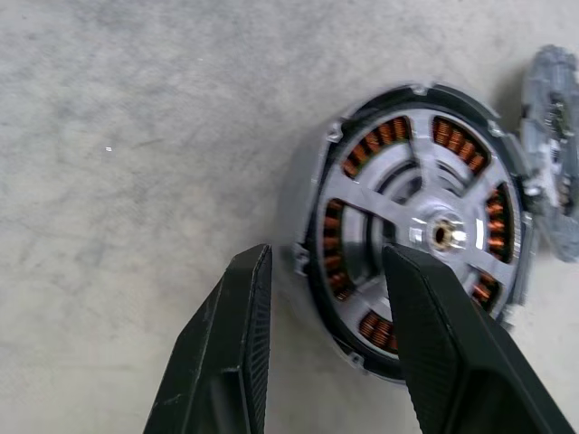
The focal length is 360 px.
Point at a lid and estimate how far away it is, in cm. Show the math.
Position in the image: (549, 126)
Edge pixels: (550, 45), (550, 243)
Span in pixels = 243 - 45 = 198 px
True span ≈ 8.7 cm
Depth = focal length * true span / span in pixels = 360 * 8.7 / 198 = 15.8 cm
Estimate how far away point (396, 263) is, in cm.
8.5
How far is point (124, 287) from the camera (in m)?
0.106
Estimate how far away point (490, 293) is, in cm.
11.6
